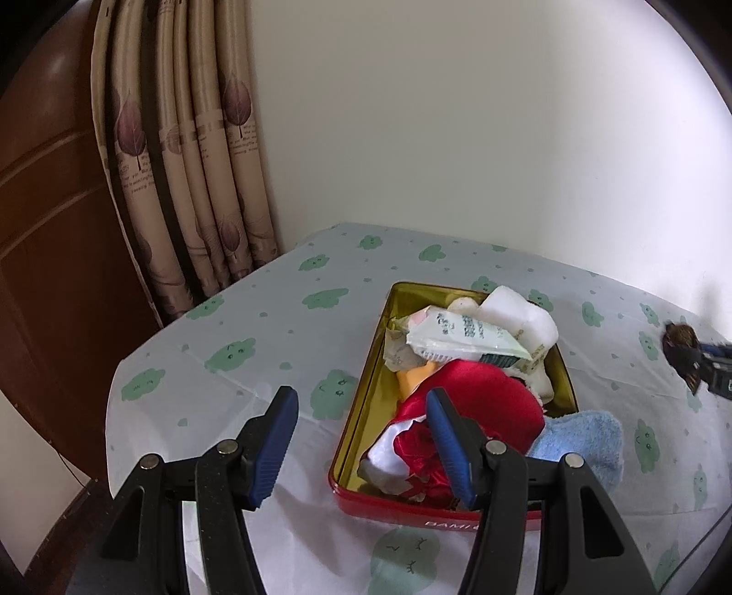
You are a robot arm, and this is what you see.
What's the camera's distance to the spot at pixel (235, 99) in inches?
About 20.0 inches
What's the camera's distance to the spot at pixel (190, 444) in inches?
About 7.7 inches
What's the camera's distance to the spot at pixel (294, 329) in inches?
About 13.1 inches
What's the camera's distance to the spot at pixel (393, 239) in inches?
About 21.6 inches
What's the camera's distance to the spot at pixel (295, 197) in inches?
About 27.5 inches
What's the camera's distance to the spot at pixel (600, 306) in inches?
About 13.5 inches
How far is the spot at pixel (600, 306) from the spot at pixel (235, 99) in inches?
About 36.0 inches
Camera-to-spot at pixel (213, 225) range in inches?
About 25.3 inches
